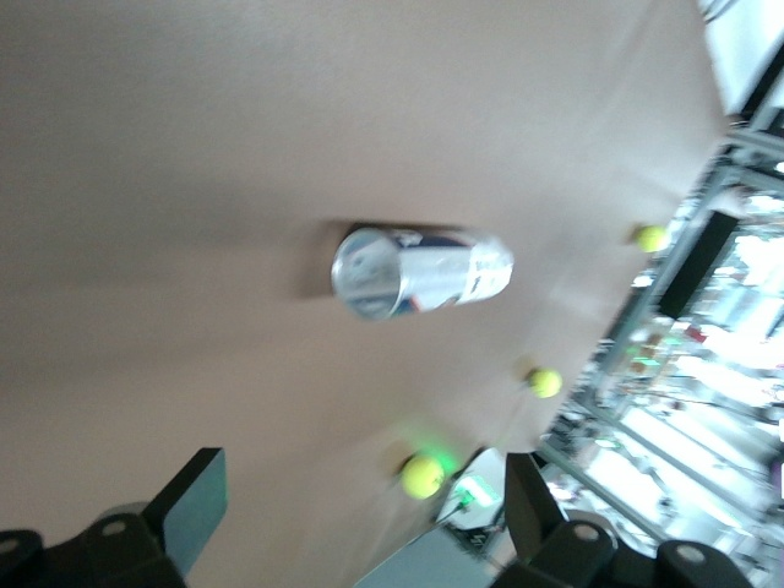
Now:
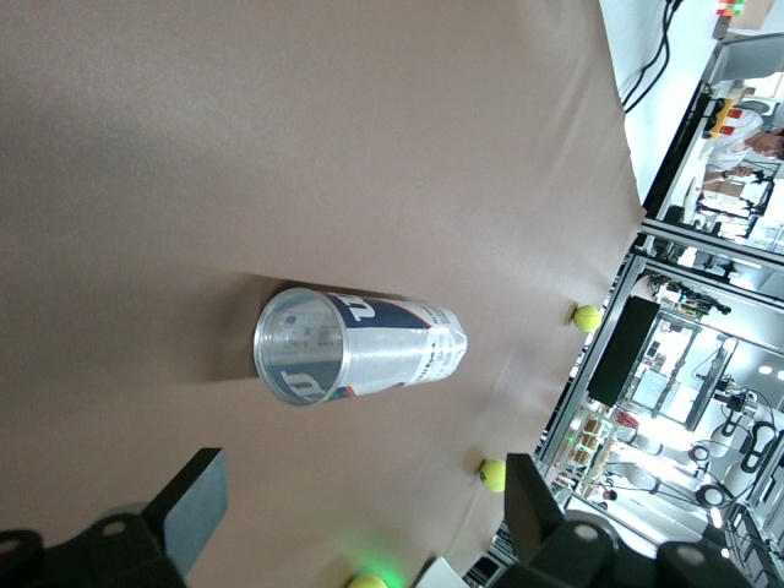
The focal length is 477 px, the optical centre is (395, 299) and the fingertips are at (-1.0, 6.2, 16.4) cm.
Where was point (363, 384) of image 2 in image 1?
[420, 302]
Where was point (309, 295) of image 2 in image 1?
[373, 234]
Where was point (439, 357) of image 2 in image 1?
[484, 280]
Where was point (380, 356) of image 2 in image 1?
[430, 282]
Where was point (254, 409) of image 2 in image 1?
[333, 323]
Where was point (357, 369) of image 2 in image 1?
[413, 292]
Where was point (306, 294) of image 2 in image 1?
[371, 233]
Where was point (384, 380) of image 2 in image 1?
[436, 300]
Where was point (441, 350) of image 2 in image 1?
[486, 275]
